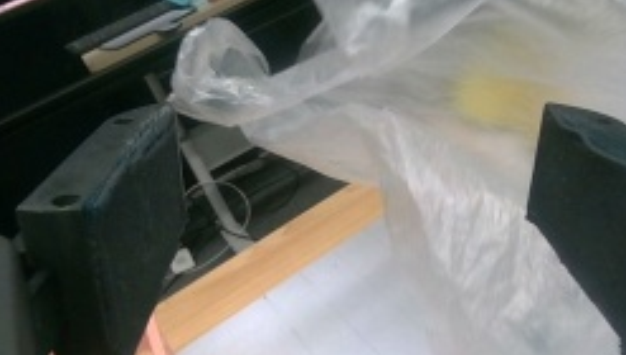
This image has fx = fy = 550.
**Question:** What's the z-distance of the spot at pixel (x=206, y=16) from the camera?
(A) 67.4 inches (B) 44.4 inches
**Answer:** B

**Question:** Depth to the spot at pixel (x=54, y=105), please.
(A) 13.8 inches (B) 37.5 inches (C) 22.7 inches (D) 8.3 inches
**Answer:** B

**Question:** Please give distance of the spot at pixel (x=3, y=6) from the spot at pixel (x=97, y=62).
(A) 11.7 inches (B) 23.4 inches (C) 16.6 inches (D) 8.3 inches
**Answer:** C

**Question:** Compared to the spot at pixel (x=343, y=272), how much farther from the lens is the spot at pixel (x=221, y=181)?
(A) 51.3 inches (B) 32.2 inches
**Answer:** A

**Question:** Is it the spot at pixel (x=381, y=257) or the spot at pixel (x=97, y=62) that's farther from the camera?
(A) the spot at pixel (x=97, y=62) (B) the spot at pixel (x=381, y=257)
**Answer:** A

